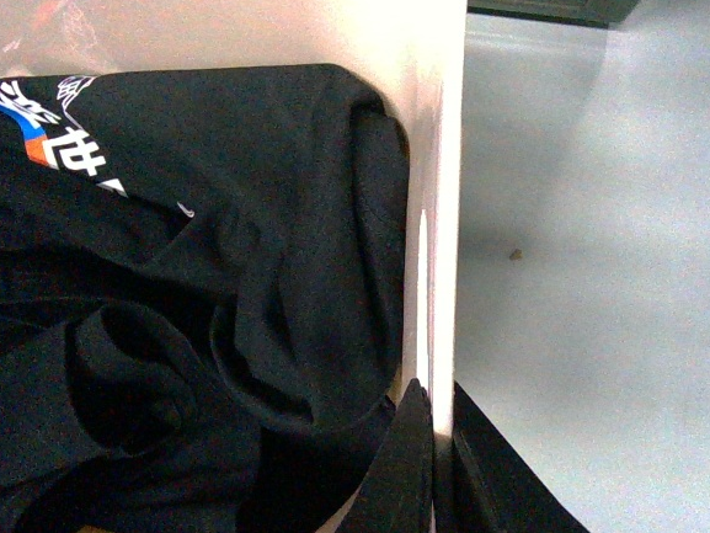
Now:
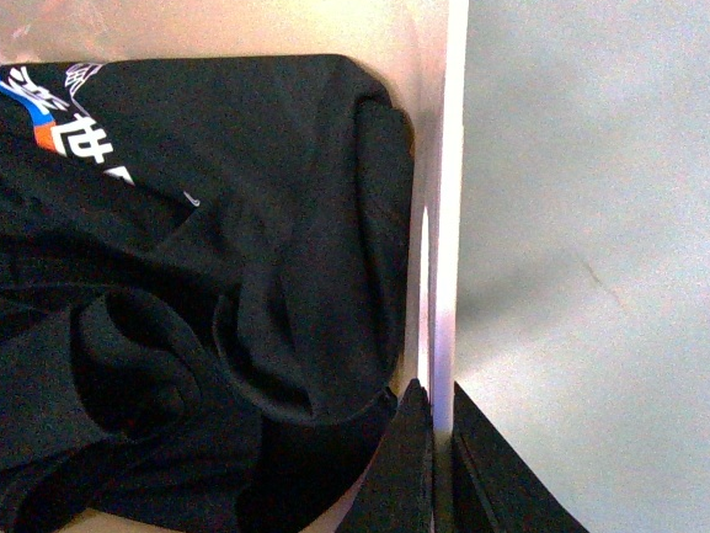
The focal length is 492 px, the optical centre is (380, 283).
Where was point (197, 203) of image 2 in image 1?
[191, 214]
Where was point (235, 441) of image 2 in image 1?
[235, 450]
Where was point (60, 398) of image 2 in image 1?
[56, 411]
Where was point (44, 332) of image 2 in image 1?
[38, 344]
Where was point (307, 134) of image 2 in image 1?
[301, 138]
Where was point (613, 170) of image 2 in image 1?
[614, 166]
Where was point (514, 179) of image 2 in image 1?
[514, 176]
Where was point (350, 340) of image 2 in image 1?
[349, 349]
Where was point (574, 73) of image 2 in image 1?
[572, 67]
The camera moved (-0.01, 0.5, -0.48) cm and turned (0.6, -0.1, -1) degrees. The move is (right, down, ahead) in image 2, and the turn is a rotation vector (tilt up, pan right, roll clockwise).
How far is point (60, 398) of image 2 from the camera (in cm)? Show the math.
Same point in image 1: (56, 411)
Lens distortion: small
Corrected for the turn = (56, 411) rotated by (-0.6, 0.1, 1) degrees = (54, 411)
Parallax in y = 411 - 398 = 13 px
Pixels from centre = 411 - 283 = 128 px
Depth = (focal length * move down - pixels from centre * move ahead) / parallax = (492 * 0.5 - 128 * (-0.48)) / 13 = (246 - (-61.44)) / 13 = 307.44 / 13 = 23.6 cm
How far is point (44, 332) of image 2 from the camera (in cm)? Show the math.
Same point in image 1: (38, 344)
Lens distortion: small
Corrected for the turn = (38, 344) rotated by (-0.6, 0.1, 1) degrees = (38, 343)
Parallax in y = 343 - 332 = 11 px
Pixels from centre = 343 - 283 = 60 px
Depth = (focal length * move down - pixels from centre * move ahead) / parallax = (492 * 0.5 - 60 * (-0.48)) / 11 = (246 - (-28.8)) / 11 = 274.8 / 11 = 25.0 cm
